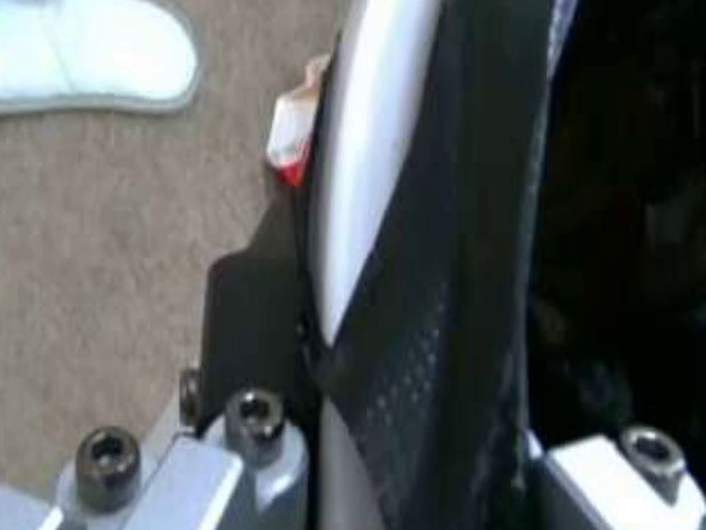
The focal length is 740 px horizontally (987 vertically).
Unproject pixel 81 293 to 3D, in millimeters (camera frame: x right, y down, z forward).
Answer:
(-187, 14, 488)

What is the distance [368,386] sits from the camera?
10.2 cm

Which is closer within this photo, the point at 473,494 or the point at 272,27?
the point at 473,494

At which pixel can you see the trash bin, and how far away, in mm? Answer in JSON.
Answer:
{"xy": [377, 83], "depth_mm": 117}

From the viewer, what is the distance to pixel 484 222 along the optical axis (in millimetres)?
102

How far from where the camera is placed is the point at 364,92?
0.116m

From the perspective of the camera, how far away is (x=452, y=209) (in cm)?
10.6

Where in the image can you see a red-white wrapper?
(289, 140)

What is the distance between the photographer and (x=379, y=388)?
0.102 m

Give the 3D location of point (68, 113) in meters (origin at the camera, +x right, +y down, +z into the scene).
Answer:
(-0.211, -0.085, 0.523)

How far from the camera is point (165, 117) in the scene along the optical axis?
58.9 centimetres

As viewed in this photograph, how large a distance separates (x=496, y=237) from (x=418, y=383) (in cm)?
1.8

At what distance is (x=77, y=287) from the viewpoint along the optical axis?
0.487m

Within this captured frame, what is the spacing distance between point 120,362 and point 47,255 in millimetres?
74

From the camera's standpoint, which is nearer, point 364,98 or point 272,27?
point 364,98

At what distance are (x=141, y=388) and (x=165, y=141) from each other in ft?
0.531

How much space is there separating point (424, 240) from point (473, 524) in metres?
0.030

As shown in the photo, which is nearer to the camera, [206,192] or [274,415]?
[274,415]

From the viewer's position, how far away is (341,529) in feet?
0.330
